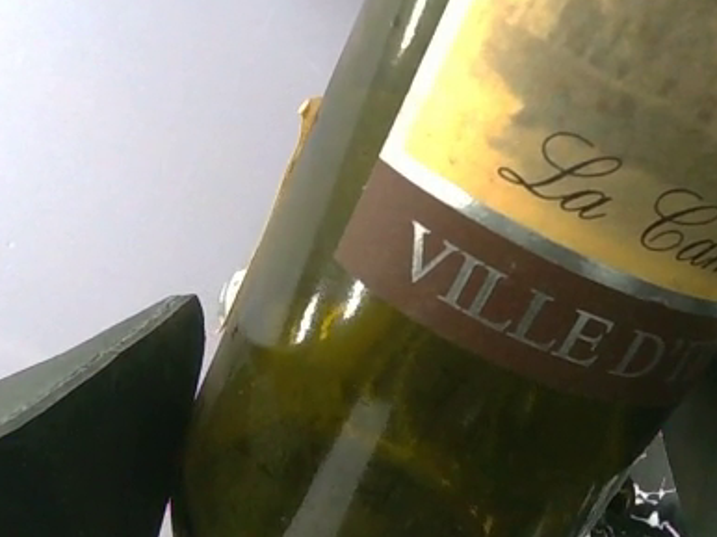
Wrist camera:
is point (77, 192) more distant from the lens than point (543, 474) Yep.
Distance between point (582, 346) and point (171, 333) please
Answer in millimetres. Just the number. 78
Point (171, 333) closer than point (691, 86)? Nope.
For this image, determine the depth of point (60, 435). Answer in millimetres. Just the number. 97
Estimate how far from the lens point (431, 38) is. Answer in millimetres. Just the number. 83
